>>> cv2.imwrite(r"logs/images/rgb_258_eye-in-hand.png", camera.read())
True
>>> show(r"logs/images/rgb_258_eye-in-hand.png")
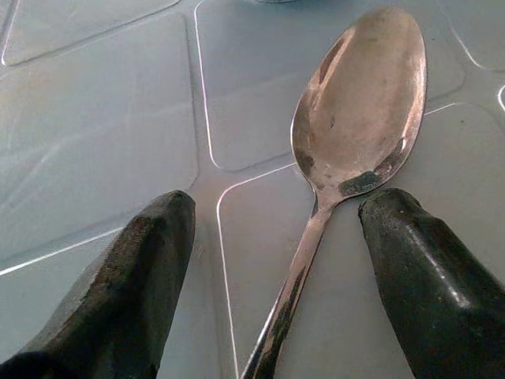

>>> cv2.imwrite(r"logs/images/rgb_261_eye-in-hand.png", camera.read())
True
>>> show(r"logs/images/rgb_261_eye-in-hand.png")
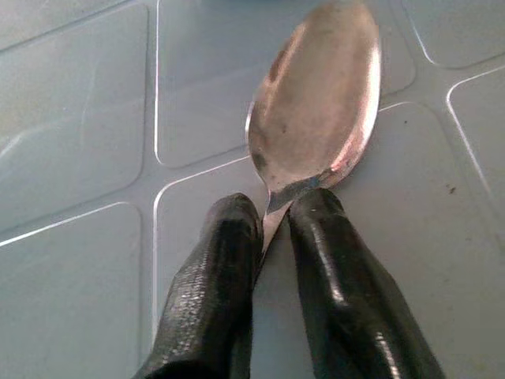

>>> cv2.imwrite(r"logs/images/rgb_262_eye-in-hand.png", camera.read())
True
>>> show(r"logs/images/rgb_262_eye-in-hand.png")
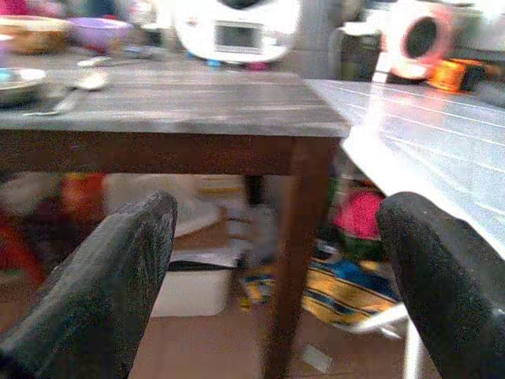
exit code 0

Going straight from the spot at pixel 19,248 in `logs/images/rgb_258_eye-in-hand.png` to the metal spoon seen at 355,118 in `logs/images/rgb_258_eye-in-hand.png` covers 0.13 meters.
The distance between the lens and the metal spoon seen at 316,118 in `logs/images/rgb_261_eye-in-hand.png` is 0.11 meters.
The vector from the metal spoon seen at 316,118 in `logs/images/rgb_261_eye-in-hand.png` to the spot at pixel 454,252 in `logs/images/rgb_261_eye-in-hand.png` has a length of 0.06 meters.
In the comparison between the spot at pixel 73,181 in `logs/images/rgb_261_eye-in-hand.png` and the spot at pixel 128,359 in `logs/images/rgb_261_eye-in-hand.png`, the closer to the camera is the spot at pixel 128,359 in `logs/images/rgb_261_eye-in-hand.png`.
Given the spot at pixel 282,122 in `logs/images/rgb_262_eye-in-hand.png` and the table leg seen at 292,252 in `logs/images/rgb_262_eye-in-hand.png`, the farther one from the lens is the table leg seen at 292,252 in `logs/images/rgb_262_eye-in-hand.png`.
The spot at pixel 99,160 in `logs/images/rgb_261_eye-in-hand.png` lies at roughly 0.13 meters from the camera.
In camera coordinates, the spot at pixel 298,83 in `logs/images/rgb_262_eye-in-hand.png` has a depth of 0.67 meters.
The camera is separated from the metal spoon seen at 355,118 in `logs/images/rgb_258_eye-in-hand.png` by 0.11 meters.
